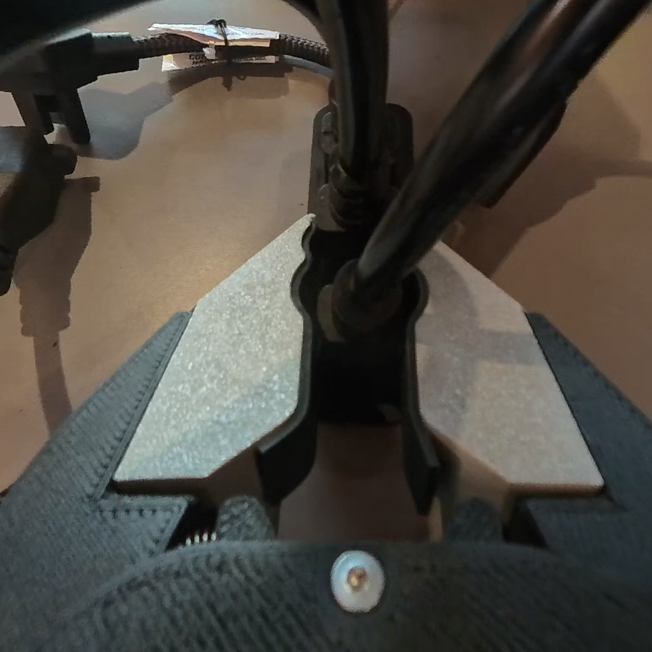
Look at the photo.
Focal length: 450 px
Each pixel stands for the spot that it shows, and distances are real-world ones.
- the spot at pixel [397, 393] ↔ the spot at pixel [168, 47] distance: 7 inches.
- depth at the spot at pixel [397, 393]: 5 inches.
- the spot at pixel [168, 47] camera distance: 7 inches.
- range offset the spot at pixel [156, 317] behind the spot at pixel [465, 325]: 3 inches.
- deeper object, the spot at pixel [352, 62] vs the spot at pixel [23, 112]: The spot at pixel [23, 112].
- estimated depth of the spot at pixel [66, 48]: 6 inches.
